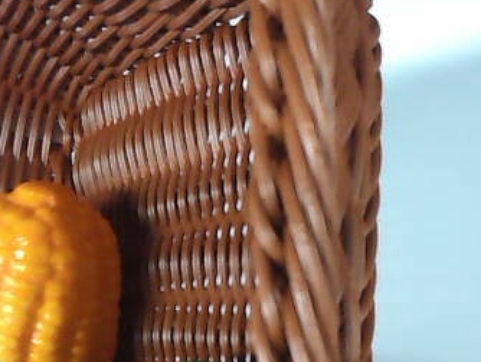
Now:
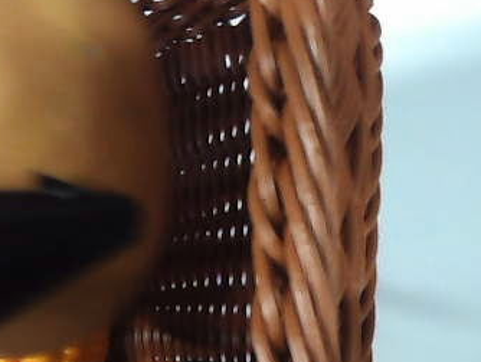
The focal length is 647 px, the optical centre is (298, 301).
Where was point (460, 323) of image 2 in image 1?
out of view
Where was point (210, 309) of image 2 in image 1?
moved
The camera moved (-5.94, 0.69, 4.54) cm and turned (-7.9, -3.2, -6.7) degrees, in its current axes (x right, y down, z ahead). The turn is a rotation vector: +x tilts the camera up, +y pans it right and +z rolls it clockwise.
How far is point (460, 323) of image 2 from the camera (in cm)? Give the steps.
In image 1: out of view, so can't triangulate
Estimated depth ≈ 29.8 cm
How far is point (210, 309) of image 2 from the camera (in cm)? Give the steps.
In image 1: it moved, so can't triangulate
Estimated depth ≈ 20.4 cm
